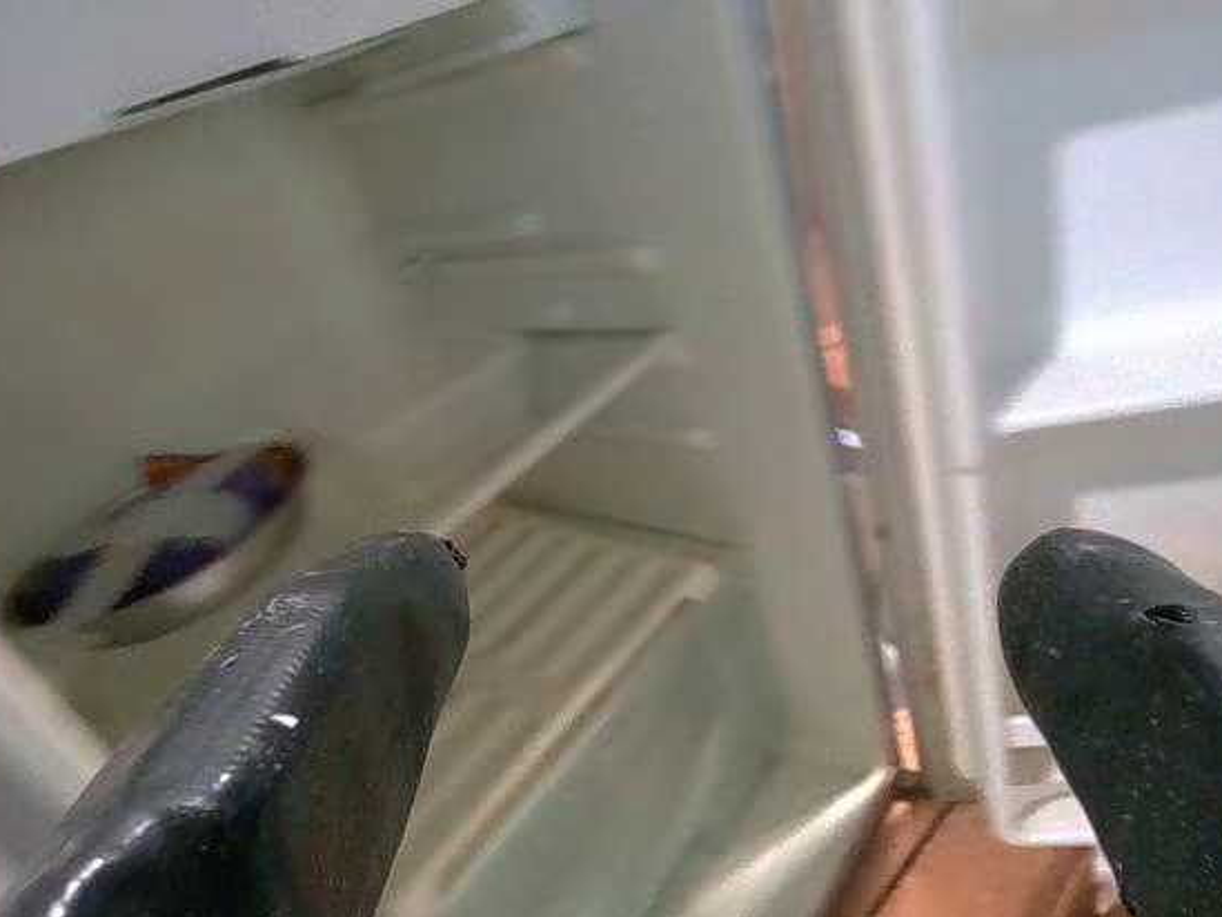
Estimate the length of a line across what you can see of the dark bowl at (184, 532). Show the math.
Real span ≈ 13.2 cm
Endpoints: (77, 632), (284, 441)
Apparent span = sqrt((284 - 77)^2 + (632 - 441)^2) = 282 px
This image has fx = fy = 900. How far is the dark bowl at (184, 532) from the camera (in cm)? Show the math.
Depth = focal length * real span / apparent span = 900 * 13.2 / 282 = 42.1 cm
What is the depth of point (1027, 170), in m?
0.422
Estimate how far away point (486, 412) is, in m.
0.498
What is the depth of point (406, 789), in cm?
8.6
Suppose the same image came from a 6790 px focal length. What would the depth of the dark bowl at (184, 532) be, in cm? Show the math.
Depth = focal length * real span / apparent span = 6790 * 13.2 / 282 = 317.8 cm
